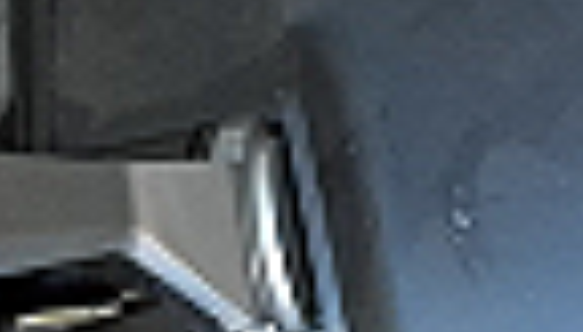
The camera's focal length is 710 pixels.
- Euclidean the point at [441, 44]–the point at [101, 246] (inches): 10.0
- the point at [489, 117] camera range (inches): 16.0
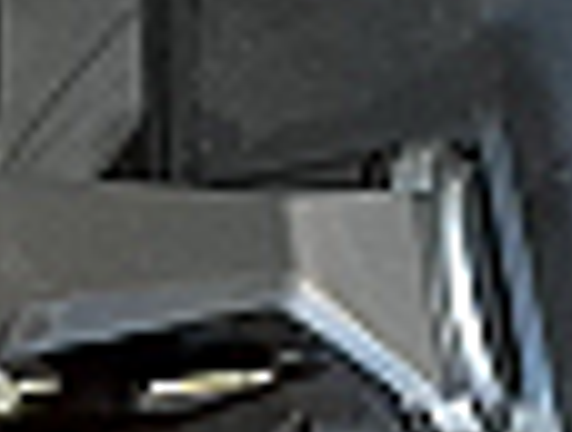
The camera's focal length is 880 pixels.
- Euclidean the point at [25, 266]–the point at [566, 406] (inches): 11.6
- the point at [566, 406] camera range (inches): 15.2
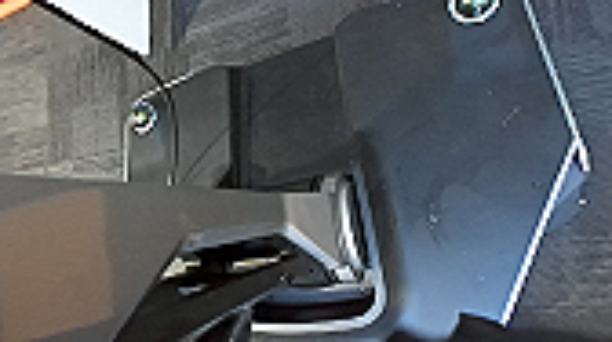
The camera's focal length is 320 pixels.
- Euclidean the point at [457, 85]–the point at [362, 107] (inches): 4.7
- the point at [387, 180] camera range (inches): 15.9
